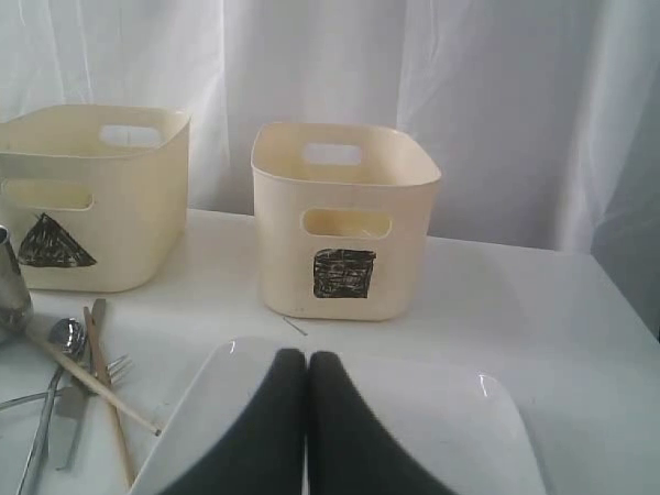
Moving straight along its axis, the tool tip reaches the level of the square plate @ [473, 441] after 0.219 m.
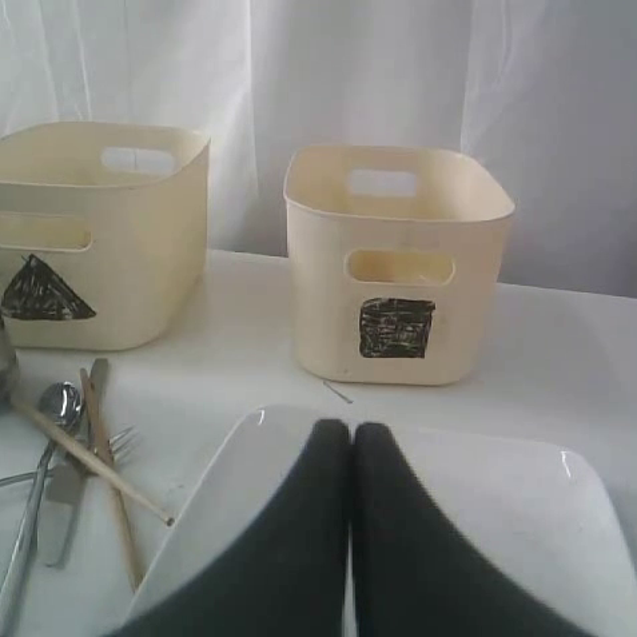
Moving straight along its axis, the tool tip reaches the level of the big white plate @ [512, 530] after 0.219 m.
